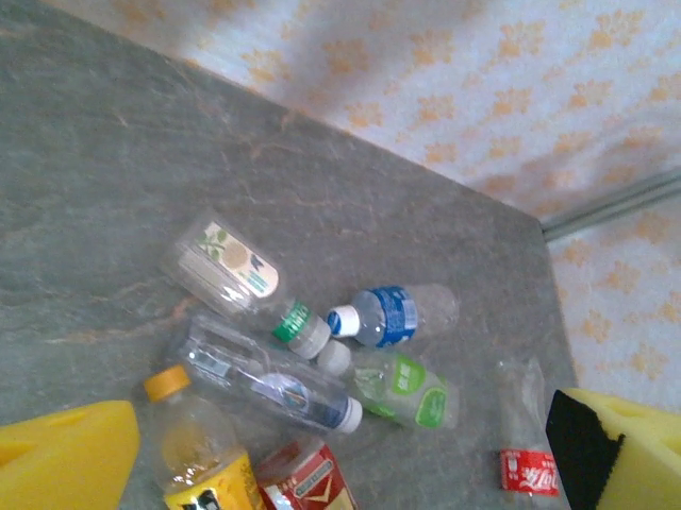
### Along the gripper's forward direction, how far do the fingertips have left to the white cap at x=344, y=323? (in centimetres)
around 27.4cm

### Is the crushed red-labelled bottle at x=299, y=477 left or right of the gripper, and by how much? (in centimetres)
left 3.0cm

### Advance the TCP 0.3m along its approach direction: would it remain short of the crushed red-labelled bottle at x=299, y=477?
nope

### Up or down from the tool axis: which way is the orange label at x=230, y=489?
down

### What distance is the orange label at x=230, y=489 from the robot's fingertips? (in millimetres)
around 244mm

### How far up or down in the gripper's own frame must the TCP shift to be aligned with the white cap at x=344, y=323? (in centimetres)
down 16.8cm

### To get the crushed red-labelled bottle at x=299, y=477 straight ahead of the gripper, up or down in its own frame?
down

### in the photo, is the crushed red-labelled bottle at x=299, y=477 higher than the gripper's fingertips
nope

